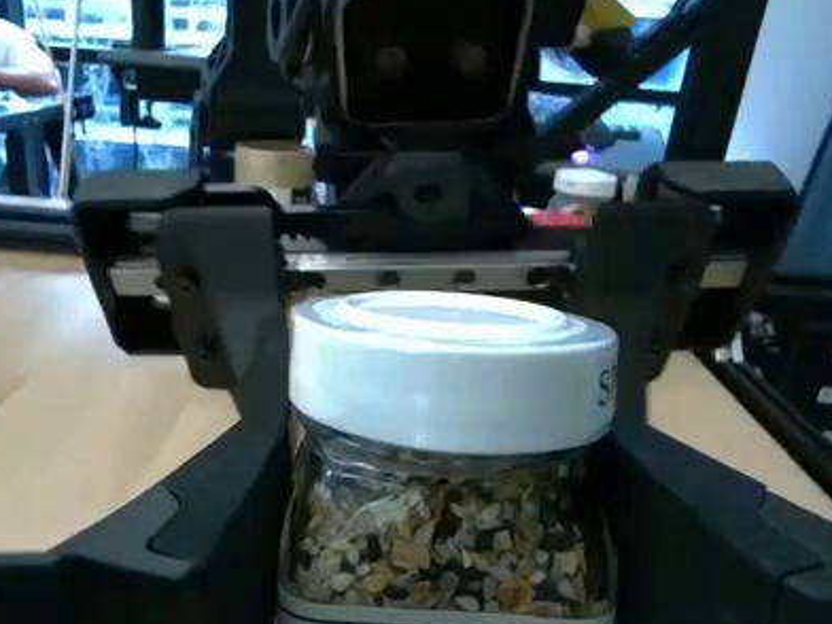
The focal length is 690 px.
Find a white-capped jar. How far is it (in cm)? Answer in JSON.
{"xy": [453, 557], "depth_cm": 7.6}
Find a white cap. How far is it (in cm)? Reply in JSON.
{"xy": [457, 372], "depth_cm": 7.4}
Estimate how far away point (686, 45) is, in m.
0.481
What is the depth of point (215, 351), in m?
0.180
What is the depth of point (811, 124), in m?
2.894
